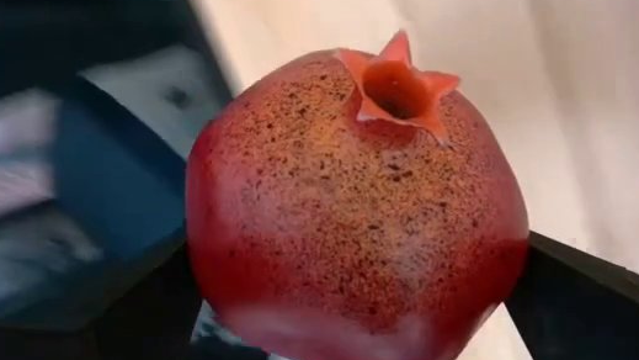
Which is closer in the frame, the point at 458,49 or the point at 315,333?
the point at 315,333

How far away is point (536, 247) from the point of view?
3.45 inches

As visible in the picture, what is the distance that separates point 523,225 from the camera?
83 mm

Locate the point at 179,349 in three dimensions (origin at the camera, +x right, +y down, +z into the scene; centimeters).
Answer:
(-3.0, 3.7, 8.6)

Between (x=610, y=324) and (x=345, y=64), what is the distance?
0.214 ft

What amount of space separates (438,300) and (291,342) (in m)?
0.03

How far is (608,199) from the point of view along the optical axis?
0.15 meters

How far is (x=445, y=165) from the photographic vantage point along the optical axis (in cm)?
7.2

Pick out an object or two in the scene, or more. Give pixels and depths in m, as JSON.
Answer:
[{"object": "speckled red pomegranate", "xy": [357, 213], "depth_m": 0.069}]

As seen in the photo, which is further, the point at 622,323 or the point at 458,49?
the point at 458,49

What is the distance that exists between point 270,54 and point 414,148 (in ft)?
0.45

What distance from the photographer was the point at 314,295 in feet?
0.23

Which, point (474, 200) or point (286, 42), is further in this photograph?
point (286, 42)

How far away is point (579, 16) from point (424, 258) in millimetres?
110

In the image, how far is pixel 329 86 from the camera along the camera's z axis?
7.3cm

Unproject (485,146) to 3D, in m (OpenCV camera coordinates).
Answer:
(0.032, -0.007, 0.077)

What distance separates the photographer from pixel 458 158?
0.239ft

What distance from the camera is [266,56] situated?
0.619 ft
